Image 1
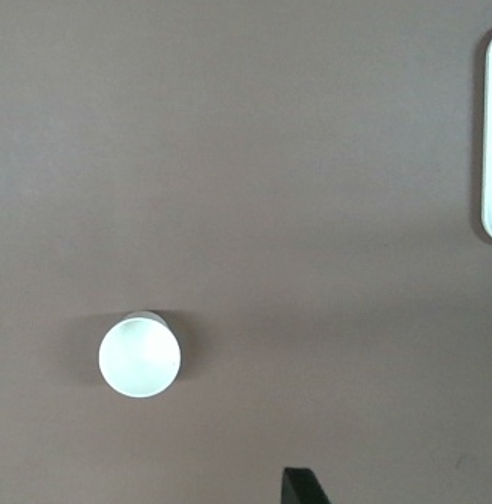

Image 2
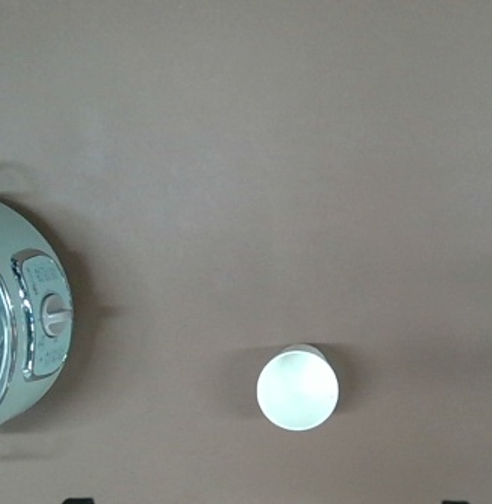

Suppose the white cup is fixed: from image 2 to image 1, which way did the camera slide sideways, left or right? Right.
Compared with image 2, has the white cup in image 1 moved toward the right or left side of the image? Left.
